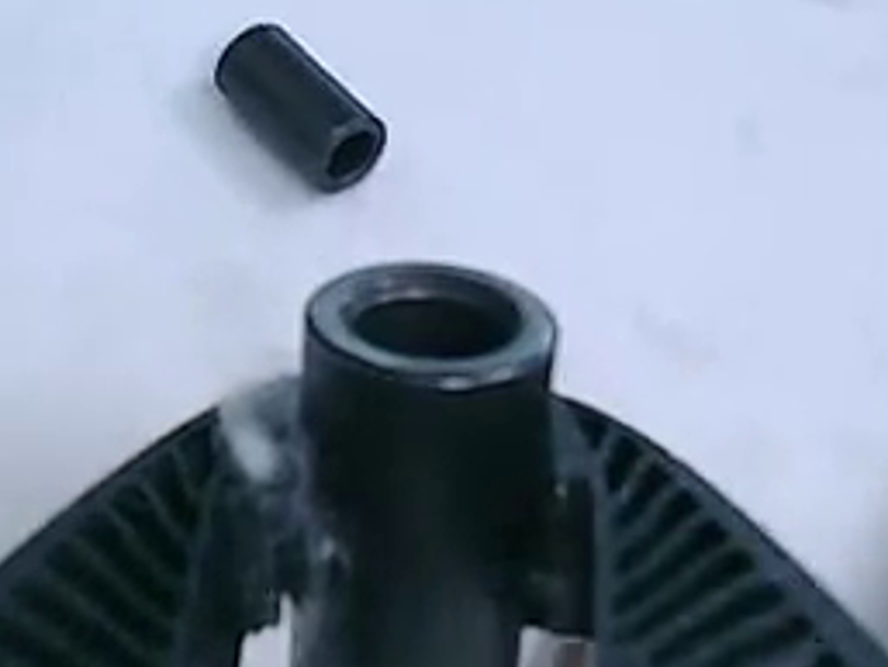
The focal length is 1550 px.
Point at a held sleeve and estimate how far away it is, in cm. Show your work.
Position in the image: (426, 478)
Edge pixels: (312, 515), (547, 521)
Size in pixels = √((547 - 312)² + (521 - 515)²) = 235 px
Physical size ≈ 1.9 cm
Distance = focal length × physical size / size in pixels = 1550 × 1.9 / 235 = 12.5 cm
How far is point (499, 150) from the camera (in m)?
0.300
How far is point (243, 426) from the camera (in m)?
0.124
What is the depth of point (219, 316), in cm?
26.2
